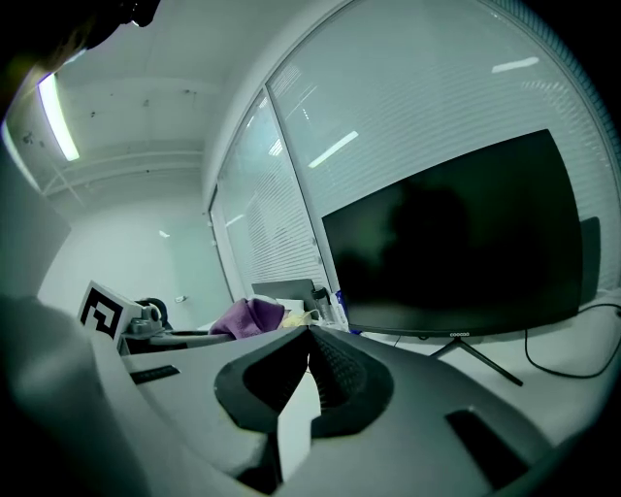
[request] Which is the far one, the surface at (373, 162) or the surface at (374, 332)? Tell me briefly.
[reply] The surface at (373, 162) is further away.
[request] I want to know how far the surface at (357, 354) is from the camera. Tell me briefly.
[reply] That's 6.2 cm.
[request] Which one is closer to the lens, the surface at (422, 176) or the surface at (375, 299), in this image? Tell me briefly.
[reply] Should be the surface at (422, 176).
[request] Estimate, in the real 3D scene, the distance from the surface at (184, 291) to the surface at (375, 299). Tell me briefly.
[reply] About 251.6 cm, straight-line.
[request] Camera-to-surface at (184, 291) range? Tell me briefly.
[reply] It's 175.1 cm away.
